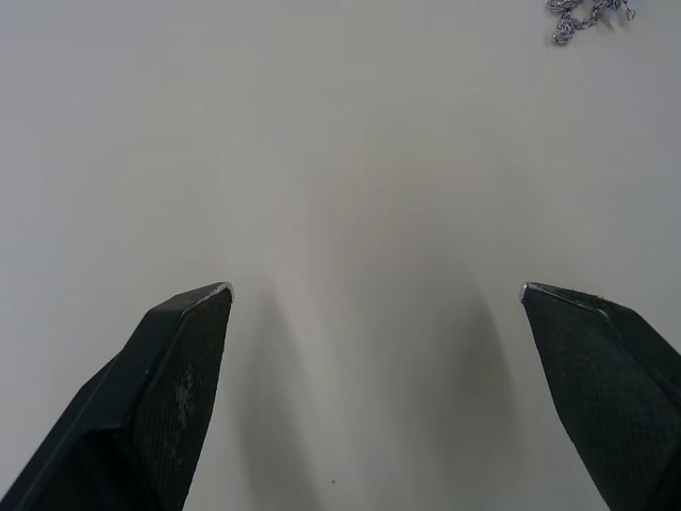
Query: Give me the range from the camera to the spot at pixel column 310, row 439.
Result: approx. 11.8 cm
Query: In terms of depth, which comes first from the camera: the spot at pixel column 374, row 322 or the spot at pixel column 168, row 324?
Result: the spot at pixel column 168, row 324
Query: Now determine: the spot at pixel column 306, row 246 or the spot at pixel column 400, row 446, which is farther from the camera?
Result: the spot at pixel column 306, row 246
